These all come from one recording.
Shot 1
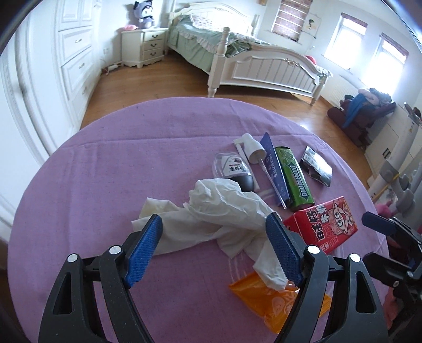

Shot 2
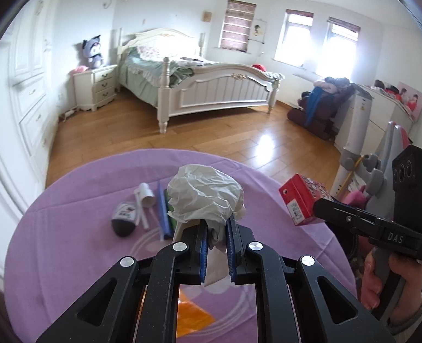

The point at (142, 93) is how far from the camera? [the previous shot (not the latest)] Maybe 1.30m.
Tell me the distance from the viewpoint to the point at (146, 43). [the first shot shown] Looks like 1.53m.
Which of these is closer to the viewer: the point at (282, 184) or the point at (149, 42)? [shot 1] the point at (282, 184)
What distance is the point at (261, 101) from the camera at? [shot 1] Estimated at 1.62m.
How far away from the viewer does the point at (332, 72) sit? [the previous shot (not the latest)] Estimated at 2.08m.
